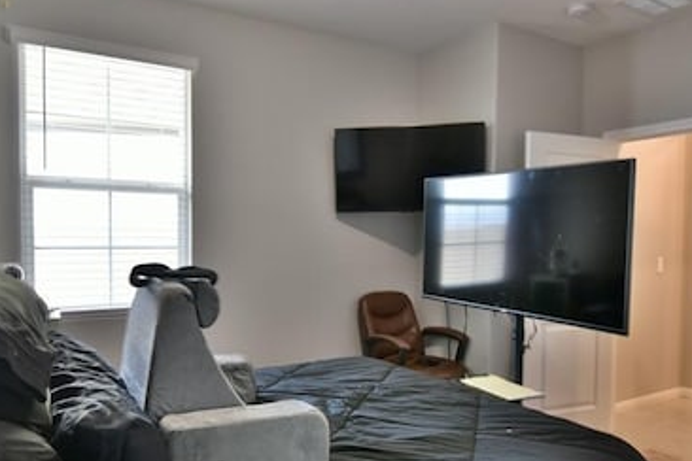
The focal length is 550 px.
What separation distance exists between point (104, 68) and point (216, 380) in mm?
2570

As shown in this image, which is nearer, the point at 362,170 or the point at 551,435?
the point at 551,435

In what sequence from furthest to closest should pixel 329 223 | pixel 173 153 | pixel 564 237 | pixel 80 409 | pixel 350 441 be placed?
pixel 329 223 → pixel 173 153 → pixel 564 237 → pixel 350 441 → pixel 80 409

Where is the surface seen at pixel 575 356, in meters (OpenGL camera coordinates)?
(1.66, -0.92, -4.01)

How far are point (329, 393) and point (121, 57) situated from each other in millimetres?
2449

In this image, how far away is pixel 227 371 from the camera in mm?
2089

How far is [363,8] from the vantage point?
147 inches

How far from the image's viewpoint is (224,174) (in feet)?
12.2

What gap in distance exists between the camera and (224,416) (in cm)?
137

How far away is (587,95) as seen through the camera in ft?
14.6

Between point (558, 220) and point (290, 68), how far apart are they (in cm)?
222

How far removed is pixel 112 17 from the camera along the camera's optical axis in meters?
3.38

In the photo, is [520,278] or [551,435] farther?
[520,278]

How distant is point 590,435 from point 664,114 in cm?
295

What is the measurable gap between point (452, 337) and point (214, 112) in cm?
238

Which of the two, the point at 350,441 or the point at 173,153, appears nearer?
the point at 350,441

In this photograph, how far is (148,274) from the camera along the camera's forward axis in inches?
62.5

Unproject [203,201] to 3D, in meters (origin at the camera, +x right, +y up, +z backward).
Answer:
(-0.96, 0.19, -3.64)

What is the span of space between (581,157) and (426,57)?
4.84 feet

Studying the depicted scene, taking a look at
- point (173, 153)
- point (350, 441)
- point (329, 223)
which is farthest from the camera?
point (329, 223)

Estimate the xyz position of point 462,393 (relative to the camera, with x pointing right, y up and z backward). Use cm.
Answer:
(47, -67, -220)

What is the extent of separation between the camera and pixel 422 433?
1761mm

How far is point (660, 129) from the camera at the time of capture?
12.8 ft
